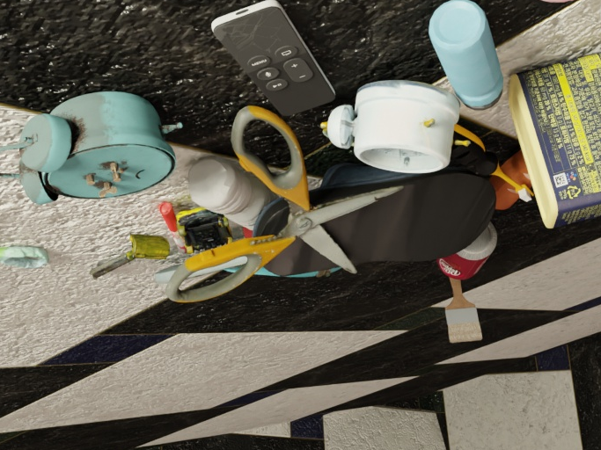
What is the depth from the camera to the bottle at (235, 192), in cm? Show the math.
Edge pixels: (189, 169), (264, 206)
Physical size parallel to the image plane ≈ 7.5 cm
Size in pixels = √((264 − 189)² + (206 − 169)²) = 84 px
Focal length ≈ 810 px
Depth = focal length × physical size ÷ size in pixels = 810 × 7.5 ÷ 84 = 72.3 cm
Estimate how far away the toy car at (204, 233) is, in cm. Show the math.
Edge pixels: (179, 235), (227, 220)
Physical size parallel to the image plane ≈ 4.9 cm
Size in pixels = √((227 − 179)² + (235 − 220)²) = 50 px
Depth = focal length × physical size ÷ size in pixels = 810 × 4.9 ÷ 50 = 79.4 cm
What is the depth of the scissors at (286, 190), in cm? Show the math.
Edge pixels: (279, 115), (174, 302)
Physical size parallel to the image plane ≈ 18.0 cm
Size in pixels = √((279 − 174)² + (302 − 115)²) = 214 px
Depth = focal length × physical size ÷ size in pixels = 810 × 18.0 ÷ 214 = 68.1 cm
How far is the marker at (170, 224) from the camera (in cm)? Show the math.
Edge pixels: (163, 201), (181, 253)
Physical size parallel to the image plane ≈ 5.5 cm
Size in pixels = √((181 − 163)² + (253 − 201)²) = 55 px
Depth = focal length × physical size ÷ size in pixels = 810 × 5.5 ÷ 55 = 81.0 cm
